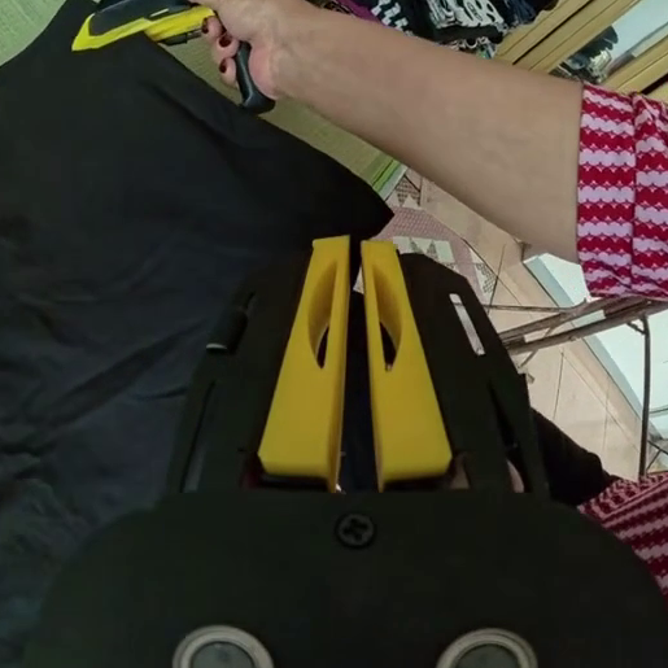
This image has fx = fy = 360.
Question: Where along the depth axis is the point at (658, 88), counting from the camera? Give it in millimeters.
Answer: 1154 mm.

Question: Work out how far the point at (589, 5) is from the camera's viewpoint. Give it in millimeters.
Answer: 1098 mm.

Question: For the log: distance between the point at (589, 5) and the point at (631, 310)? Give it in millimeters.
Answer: 1681 mm.

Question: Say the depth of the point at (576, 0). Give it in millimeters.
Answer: 1128 mm.

